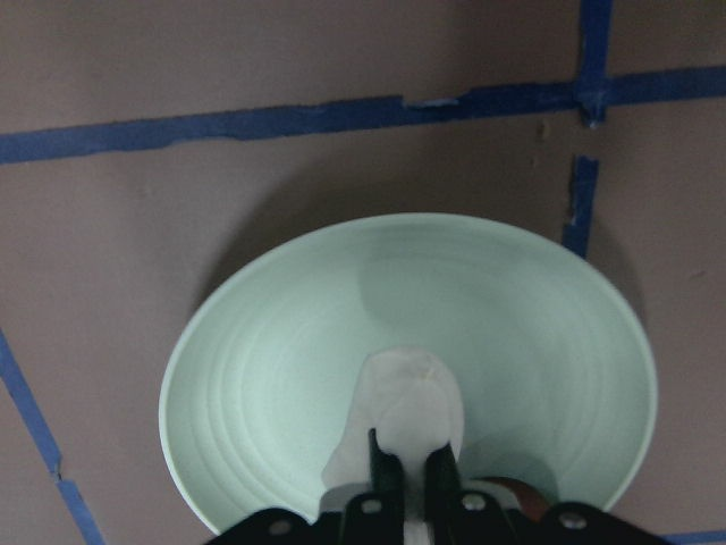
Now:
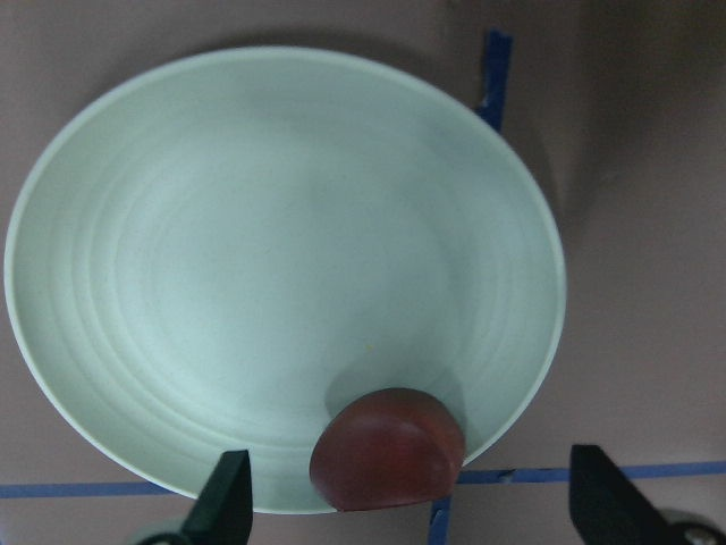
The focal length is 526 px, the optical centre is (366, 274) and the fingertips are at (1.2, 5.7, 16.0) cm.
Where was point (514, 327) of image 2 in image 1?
[607, 420]
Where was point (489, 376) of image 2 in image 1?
[582, 462]
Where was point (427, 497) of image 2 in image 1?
out of view
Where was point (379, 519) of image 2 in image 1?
out of view
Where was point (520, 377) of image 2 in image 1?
[613, 465]
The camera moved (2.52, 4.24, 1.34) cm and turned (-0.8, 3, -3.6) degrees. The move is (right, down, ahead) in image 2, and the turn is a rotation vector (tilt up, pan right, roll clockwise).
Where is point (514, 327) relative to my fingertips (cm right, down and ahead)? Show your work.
Same point in image 1: (607, 420)
Lens distortion: small
Without the rotation = (607, 420) rotated by (0.8, -3, 3.6) degrees = (565, 423)
Parallax in y = 423 - 327 = 96 px
Pixels from centre = 423 - 274 = 149 px
Depth = (focal length * move down - pixels from centre * move ahead) / parallax = (526 * 4.24 - 149 * 1.34) / 96 = (2230.24 - 199.66) / 96 = 2030.58 / 96 = 21.2 cm
Right of the camera = (x - centre x) * depth / focal length = (514 - 366) * 21.2 / 526 = 6.0 cm
Down from the camera = (y - centre y) * depth / focal length = (327 - 274) * 21.2 / 526 = 2.1 cm
Offset = (right, down, depth) - fingertips = (6.0, 2.1, 21.2) - (1.2, 5.7, 16.0) = (4.8, -3.6, 5.2) cm
If I closed now, would that point be between the fingertips? no
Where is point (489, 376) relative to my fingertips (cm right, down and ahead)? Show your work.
Same point in image 1: (582, 462)
Lens distortion: small
Without the rotation = (582, 462) rotated by (0.8, -3, 3.6) degrees = (538, 462)
Parallax in y = 462 - 376 = 86 px
Pixels from centre = 462 - 274 = 188 px
Depth = (focal length * move down - pixels from centre * move ahead) / parallax = (526 * 4.24 - 188 * 1.34) / 86 = (2230.24 - 251.92) / 86 = 1978.32 / 86 = 23.0 cm
Right of the camera = (x - centre x) * depth / focal length = (489 - 366) * 23.0 / 526 = 5.4 cm
Down from the camera = (y - centre y) * depth / focal length = (376 - 274) * 23.0 / 526 = 4.5 cm
Offset = (right, down, depth) - fingertips = (5.4, 4.5, 23.0) - (1.2, 5.7, 16.0) = (4.2, -1.2, 7.0) cm
If I closed now, would that point be between the fingertips? no
